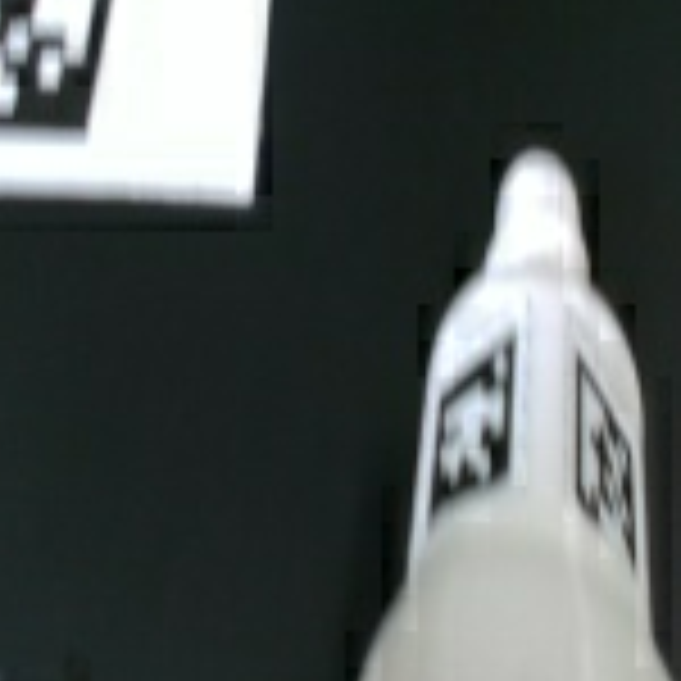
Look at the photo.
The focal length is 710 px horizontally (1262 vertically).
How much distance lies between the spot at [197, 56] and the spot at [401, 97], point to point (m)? 0.065
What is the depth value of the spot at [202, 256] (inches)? 8.0
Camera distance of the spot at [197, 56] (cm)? 23.0
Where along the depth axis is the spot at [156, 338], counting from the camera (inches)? 7.7
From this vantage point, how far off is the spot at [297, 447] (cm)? 18.3
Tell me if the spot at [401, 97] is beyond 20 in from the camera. no
